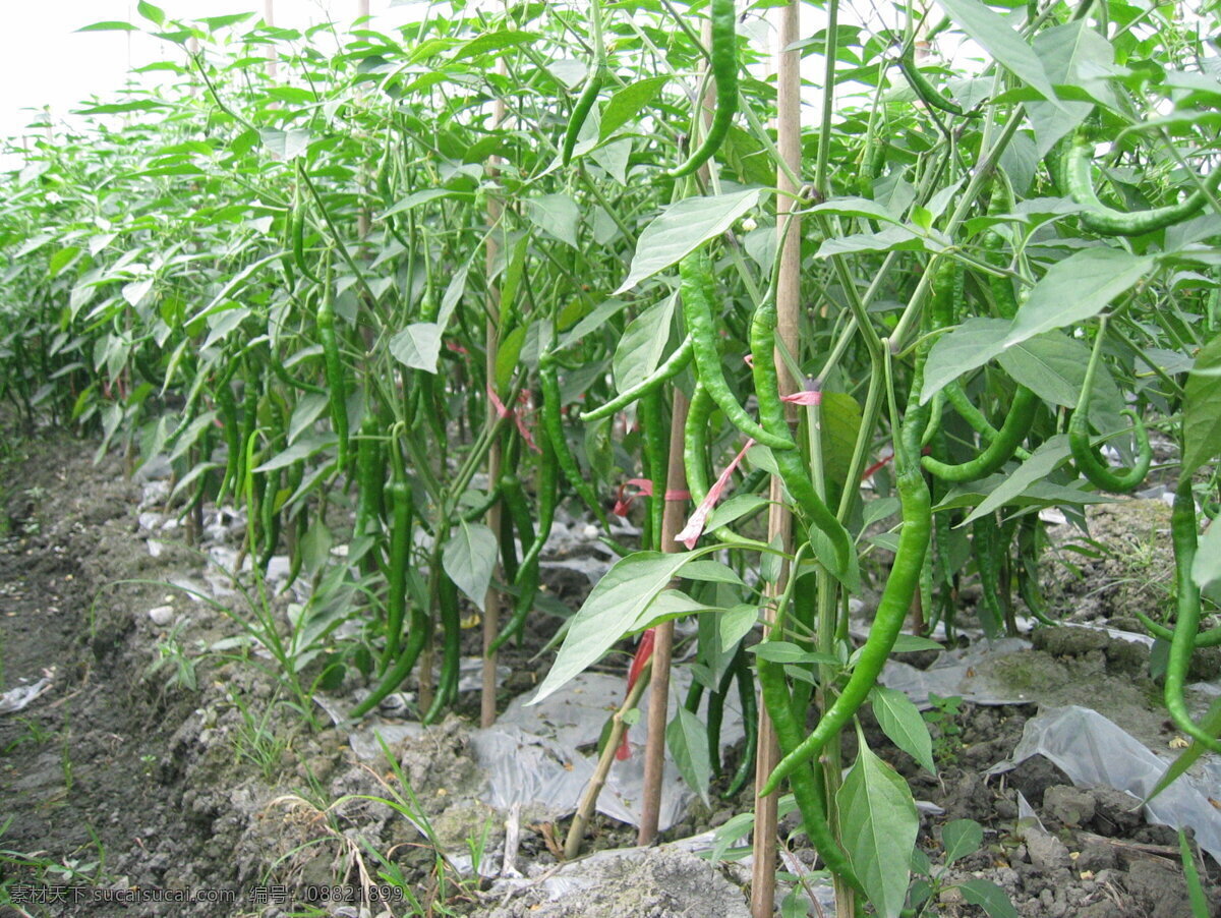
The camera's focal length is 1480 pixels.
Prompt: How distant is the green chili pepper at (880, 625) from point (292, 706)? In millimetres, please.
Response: About 766 mm, straight-line.

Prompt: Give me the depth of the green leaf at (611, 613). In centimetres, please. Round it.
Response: 88 cm from the camera.

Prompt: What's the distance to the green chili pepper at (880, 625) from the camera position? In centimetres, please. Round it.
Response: The green chili pepper at (880, 625) sits about 89 cm away.

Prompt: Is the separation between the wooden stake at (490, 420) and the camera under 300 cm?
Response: yes

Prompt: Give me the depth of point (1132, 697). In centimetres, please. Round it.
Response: Estimated at 139 cm.

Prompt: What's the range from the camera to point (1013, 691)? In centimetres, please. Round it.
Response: Around 143 cm.

